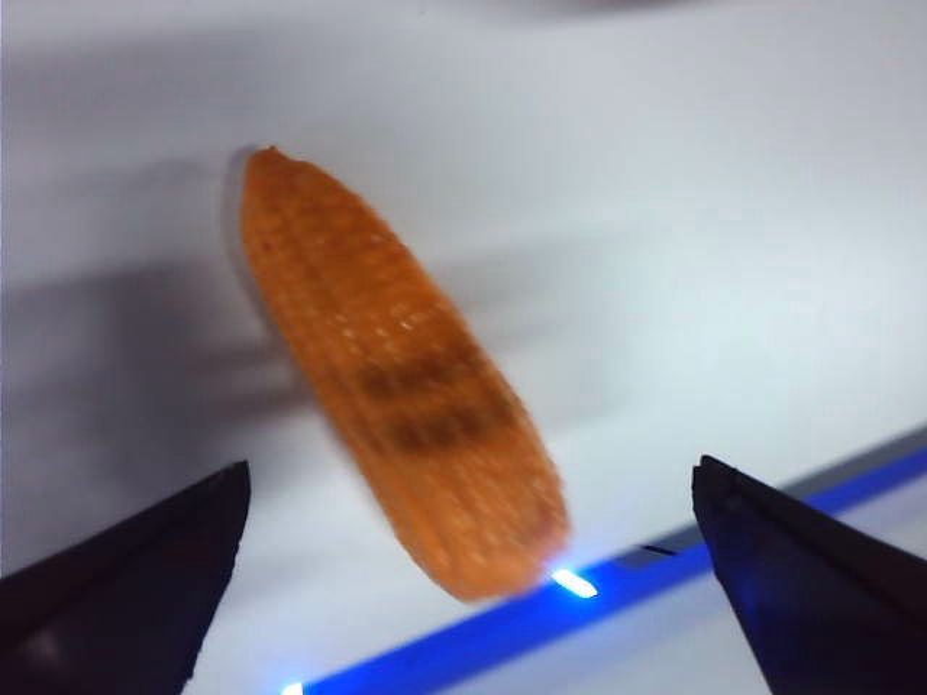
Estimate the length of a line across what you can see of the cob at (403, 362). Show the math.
Real size ≈ 4.2 cm
Edge pixels: (323, 410), (465, 326)
Size in pixels = √((465 − 323)² + (410 − 326)²) = 165 px
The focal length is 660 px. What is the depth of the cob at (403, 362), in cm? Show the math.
Depth = focal length × real size / size in pixels = 660 × 4.2 / 165 = 16.8 cm
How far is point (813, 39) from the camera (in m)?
0.257
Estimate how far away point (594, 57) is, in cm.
22.2
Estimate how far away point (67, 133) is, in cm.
17.3
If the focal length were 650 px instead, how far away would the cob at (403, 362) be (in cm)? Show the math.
Depth = focal length × real size / size in pixels = 650 × 4.2 / 165 = 16.5 cm
